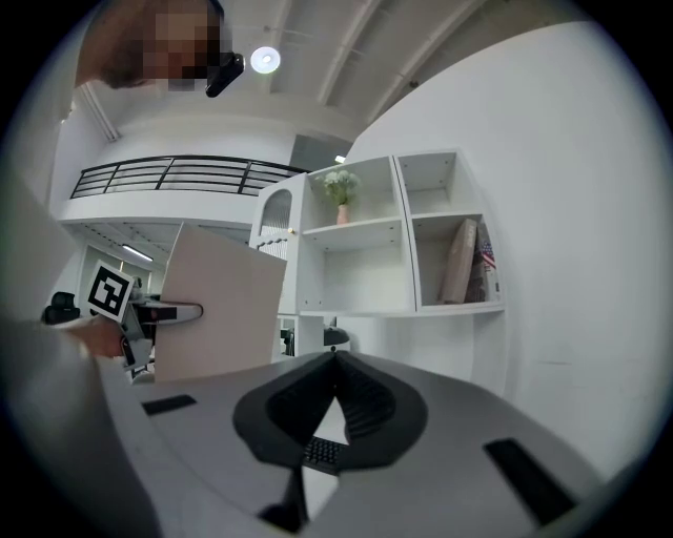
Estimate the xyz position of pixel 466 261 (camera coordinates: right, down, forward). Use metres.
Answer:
(0.382, -0.022, 0.398)

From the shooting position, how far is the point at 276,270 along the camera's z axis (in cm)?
33.0

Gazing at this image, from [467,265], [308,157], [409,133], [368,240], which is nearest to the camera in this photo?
[467,265]

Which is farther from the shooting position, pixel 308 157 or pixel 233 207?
pixel 308 157

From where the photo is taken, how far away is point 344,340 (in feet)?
4.494

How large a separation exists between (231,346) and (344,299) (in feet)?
1.799

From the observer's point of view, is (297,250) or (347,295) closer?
(297,250)

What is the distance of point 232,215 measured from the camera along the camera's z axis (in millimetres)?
1830

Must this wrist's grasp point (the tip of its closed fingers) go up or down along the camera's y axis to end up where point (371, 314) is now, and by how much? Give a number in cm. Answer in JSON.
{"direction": "down", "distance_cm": 9.1}

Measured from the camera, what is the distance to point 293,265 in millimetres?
581

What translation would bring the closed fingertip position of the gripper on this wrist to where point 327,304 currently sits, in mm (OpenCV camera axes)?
(-47, 125, 666)

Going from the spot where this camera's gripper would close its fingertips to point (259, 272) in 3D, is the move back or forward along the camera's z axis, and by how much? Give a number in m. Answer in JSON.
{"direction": "forward", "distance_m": 0.201}

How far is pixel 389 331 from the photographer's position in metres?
1.101

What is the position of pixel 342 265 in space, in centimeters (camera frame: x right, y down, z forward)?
(2.0, -1.5, 78.4)

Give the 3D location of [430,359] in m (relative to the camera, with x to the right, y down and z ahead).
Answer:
(0.520, 0.517, 0.746)

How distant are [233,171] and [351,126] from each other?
10.652 feet

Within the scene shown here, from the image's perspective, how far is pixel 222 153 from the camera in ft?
6.817

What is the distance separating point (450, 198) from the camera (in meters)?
0.648

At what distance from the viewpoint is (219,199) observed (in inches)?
70.53

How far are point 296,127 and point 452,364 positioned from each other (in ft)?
14.968

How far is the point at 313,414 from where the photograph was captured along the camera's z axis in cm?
7.9

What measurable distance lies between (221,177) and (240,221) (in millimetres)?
1048

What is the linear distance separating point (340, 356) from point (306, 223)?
63.2cm

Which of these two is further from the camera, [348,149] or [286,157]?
[348,149]

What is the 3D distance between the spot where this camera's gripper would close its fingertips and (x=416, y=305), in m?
0.410

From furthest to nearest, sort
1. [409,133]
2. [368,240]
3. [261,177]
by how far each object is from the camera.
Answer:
1. [261,177]
2. [409,133]
3. [368,240]

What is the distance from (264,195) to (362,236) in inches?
21.90
